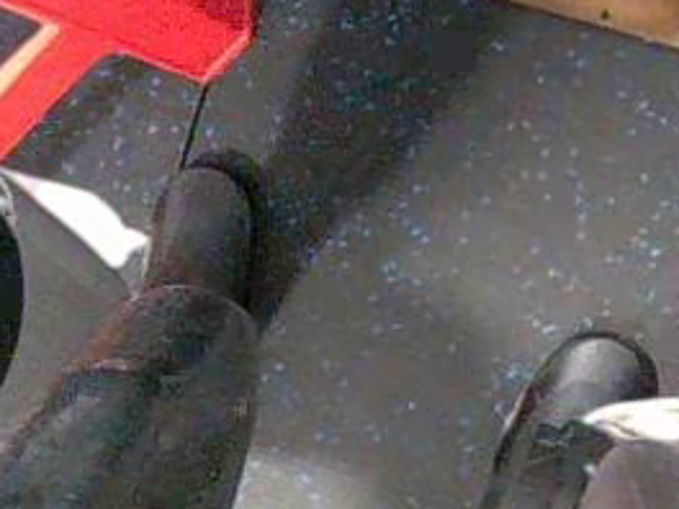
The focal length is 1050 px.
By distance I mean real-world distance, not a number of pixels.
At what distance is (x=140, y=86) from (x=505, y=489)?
0.475m

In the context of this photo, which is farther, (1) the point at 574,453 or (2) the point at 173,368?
(1) the point at 574,453

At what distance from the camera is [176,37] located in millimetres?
595

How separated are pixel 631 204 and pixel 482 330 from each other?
11.3 centimetres

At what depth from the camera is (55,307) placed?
0.367 m

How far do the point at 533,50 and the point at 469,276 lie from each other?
0.453ft

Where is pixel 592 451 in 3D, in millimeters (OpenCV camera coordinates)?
(62, 48, 250)

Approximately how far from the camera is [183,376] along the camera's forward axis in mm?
80

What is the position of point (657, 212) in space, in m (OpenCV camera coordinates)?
(0.183, -0.025, 0.586)

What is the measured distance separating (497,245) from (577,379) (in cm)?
9.2

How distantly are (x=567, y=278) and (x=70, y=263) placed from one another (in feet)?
1.035

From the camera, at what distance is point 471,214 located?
61.1 centimetres

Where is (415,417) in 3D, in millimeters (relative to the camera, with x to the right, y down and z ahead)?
(47, 96, 623)

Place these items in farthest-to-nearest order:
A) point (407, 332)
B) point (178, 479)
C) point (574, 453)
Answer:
1. point (407, 332)
2. point (574, 453)
3. point (178, 479)

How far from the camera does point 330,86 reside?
632 mm

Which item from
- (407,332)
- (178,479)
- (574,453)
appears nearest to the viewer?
(178,479)

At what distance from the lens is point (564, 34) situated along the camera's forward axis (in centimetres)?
59.8

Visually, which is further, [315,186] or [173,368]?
[315,186]

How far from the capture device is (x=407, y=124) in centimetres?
62.0

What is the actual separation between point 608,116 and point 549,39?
0.057 meters

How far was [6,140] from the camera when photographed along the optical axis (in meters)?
0.561

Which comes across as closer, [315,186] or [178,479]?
[178,479]

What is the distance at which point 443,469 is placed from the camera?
61.9 centimetres
